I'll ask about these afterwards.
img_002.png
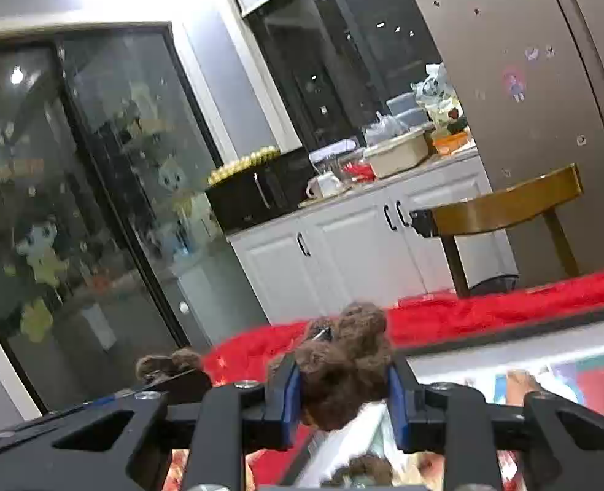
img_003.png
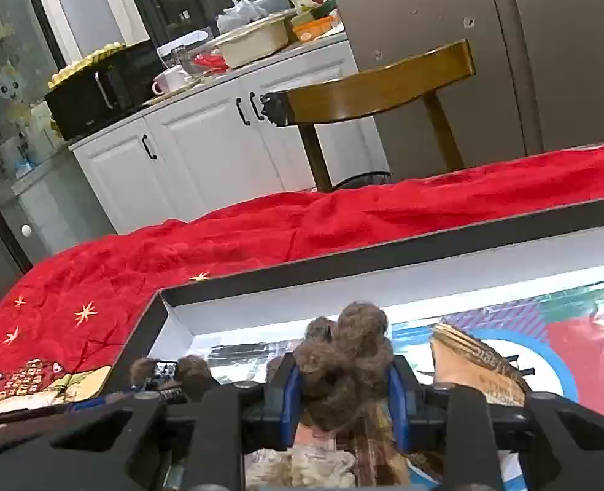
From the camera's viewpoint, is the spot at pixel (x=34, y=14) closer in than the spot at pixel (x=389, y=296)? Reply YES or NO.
NO
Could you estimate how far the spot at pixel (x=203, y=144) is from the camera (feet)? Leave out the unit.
5.8
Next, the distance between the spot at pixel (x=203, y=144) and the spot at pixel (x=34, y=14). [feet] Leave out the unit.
4.2
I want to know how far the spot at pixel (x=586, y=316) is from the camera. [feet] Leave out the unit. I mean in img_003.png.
0.6
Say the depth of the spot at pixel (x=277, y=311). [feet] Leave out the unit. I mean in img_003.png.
0.8
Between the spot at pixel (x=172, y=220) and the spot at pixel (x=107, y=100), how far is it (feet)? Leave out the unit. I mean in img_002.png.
2.3
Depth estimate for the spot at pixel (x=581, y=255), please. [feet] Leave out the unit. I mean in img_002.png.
4.0
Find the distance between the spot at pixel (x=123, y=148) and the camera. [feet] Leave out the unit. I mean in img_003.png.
6.0
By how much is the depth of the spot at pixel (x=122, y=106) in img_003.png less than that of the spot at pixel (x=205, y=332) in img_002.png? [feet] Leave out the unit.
1.8
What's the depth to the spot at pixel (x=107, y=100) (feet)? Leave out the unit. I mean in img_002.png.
6.8
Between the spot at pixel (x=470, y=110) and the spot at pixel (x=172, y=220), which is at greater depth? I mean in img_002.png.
spot at pixel (x=172, y=220)
